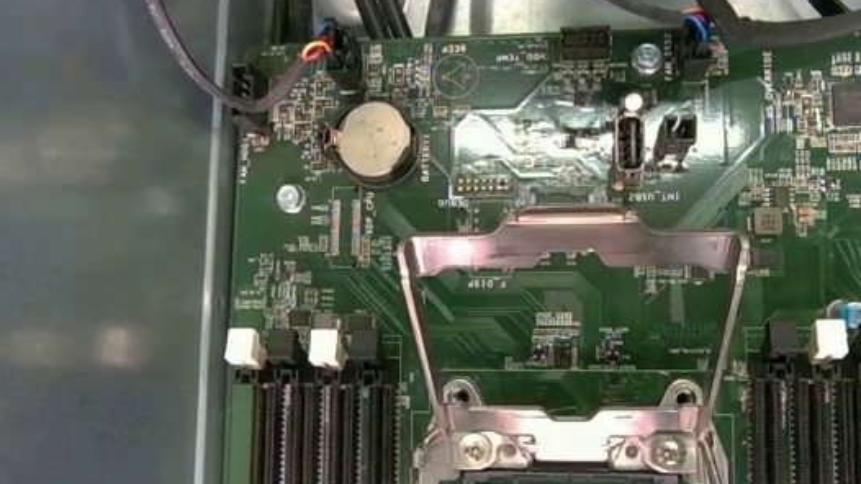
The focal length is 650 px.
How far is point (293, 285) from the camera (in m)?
0.172
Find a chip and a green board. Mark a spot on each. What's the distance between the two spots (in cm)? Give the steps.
Chip: at (853, 102), depth ≈ 16.3 cm
Green board: at (817, 143), depth ≈ 16.3 cm
Gap in the image plane ≈ 1.4 cm
Depth gap = 16.3 − 16.3 = 0.0 cm
Total distance = √(gap in the image plane² + depth gap²) = √(1.4² + 0.0²) = 1.4 cm
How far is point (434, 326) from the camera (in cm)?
16.7
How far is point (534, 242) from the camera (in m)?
0.165
